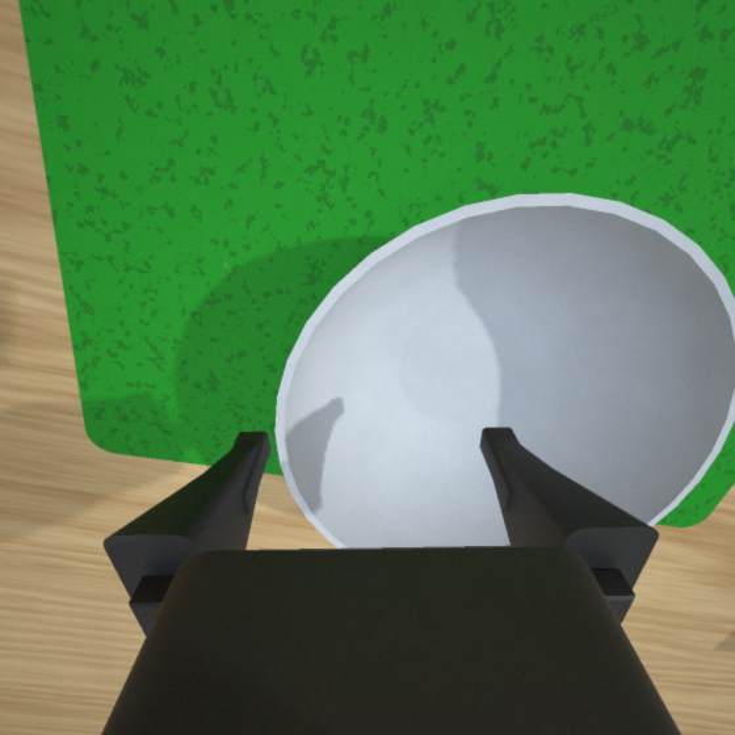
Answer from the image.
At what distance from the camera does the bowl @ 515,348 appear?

about 18.1 centimetres

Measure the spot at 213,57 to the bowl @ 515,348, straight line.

about 16.7 centimetres

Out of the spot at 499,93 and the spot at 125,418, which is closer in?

the spot at 499,93

